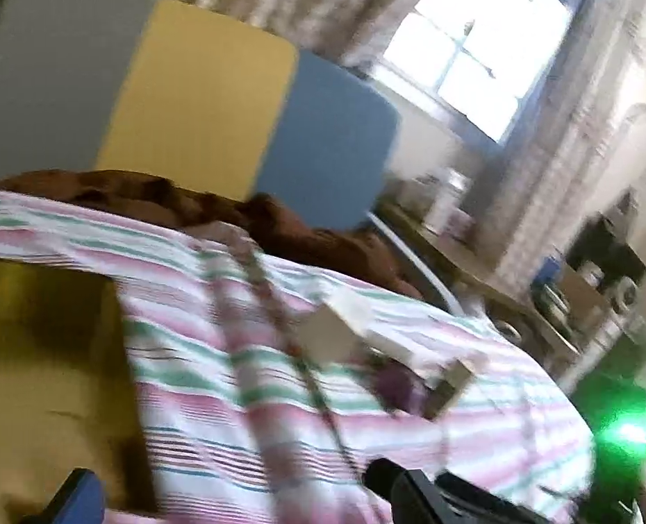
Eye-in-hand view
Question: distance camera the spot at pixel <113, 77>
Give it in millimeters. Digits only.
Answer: 826

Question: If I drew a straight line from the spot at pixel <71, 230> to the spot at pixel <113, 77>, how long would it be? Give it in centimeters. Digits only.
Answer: 62.3

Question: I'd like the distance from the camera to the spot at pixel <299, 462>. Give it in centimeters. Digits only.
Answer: 27.1

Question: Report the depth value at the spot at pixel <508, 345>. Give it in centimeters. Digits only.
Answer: 88.9

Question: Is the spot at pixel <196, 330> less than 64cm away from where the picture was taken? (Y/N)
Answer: Y.

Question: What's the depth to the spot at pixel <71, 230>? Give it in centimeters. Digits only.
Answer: 38.8

